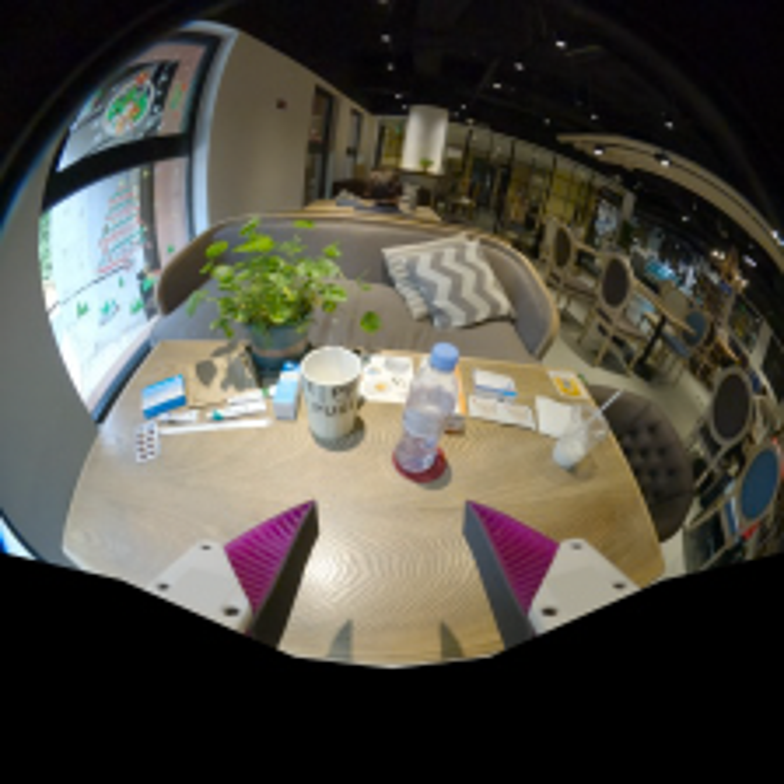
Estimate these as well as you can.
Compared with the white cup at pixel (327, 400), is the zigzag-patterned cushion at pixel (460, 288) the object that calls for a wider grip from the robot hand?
yes
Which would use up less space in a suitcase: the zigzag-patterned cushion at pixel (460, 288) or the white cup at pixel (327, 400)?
the white cup
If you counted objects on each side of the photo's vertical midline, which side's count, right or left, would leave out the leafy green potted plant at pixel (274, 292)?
right
